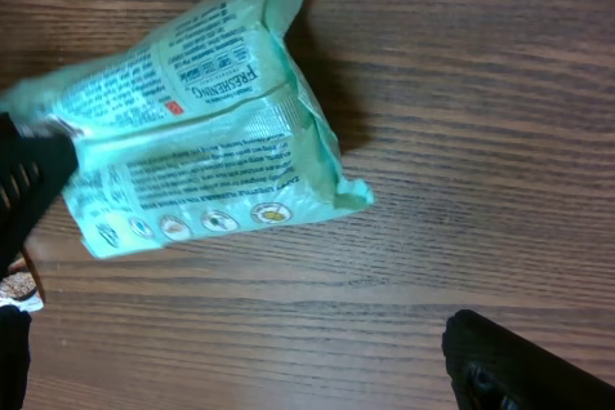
the pale green packet seen at (188, 114) ahead of fingertips along the gripper's axis (centimetres): 5.2
the pale green packet seen at (188, 114) offset left or right of the fingertips (centimetres; use signs: + is left): 1.8
